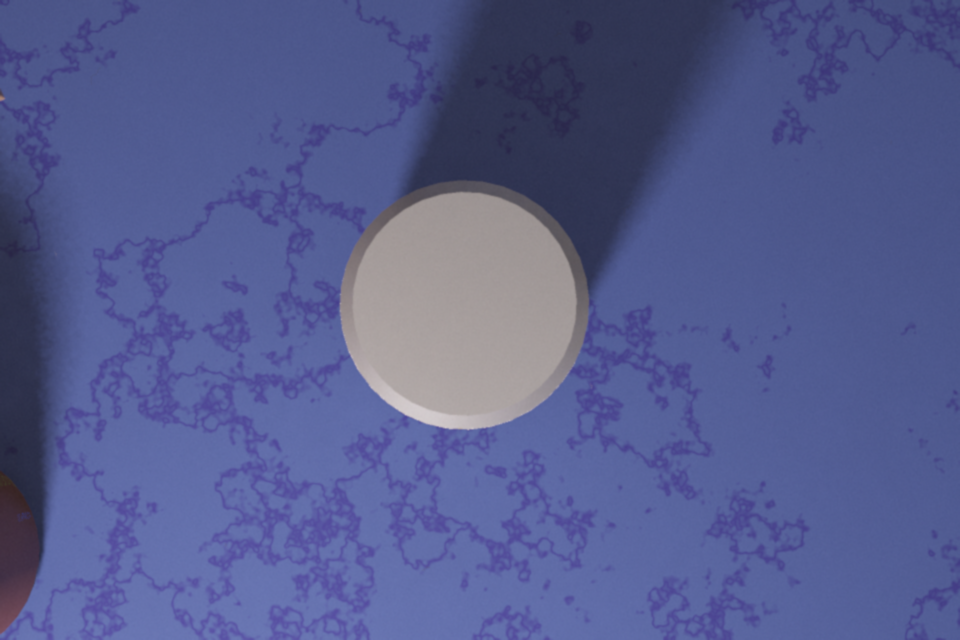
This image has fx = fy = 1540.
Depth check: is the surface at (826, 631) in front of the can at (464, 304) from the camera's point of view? no
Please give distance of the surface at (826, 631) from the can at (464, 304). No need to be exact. 8 inches
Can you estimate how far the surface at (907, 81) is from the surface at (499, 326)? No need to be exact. 8 inches
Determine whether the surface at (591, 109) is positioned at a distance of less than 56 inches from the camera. yes
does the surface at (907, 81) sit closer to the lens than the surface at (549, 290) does no
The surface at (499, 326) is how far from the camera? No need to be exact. 18 inches
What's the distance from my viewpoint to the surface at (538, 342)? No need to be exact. 18 inches
